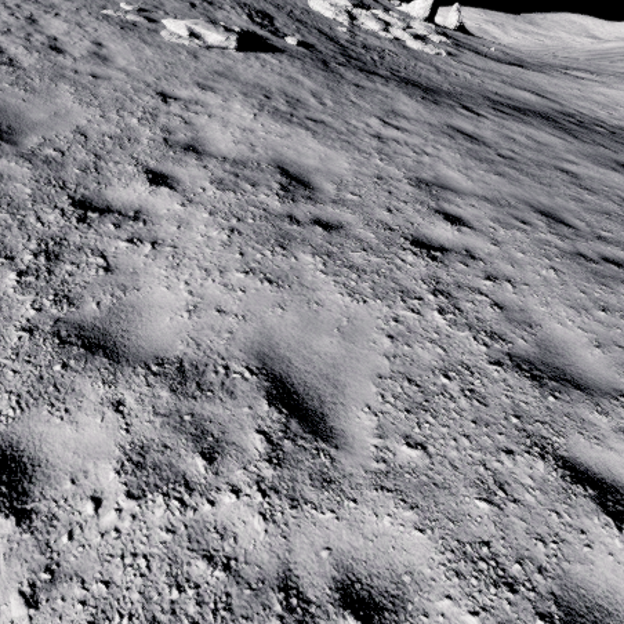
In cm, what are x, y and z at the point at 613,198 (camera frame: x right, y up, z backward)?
(591, 224, -839)

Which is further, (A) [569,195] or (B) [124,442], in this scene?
(A) [569,195]

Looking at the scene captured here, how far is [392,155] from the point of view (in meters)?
8.07

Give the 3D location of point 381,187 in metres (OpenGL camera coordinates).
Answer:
(1.11, 1.98, -6.85)

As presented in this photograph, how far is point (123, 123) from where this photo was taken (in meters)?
7.06

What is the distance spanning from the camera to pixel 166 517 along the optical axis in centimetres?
280

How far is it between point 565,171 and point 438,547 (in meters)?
9.14

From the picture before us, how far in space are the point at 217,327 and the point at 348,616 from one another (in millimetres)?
2392

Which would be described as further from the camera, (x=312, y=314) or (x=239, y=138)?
(x=239, y=138)

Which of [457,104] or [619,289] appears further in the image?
[457,104]

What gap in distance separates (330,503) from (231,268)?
261cm

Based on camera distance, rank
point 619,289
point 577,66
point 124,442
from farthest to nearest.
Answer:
1. point 577,66
2. point 619,289
3. point 124,442

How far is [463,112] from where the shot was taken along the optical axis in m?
12.0

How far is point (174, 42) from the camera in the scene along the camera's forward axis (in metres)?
11.0

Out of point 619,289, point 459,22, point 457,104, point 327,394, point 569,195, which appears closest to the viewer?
point 327,394

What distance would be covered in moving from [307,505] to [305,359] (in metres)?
1.25

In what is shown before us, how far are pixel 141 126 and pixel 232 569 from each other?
677cm

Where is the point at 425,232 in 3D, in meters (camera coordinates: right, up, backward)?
(1.55, 1.09, -5.92)

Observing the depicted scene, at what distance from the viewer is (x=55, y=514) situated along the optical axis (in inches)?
108

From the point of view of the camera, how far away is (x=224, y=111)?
8.18 metres

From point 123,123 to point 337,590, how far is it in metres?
7.17

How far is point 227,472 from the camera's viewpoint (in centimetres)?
304

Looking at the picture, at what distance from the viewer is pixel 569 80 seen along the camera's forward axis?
2214cm
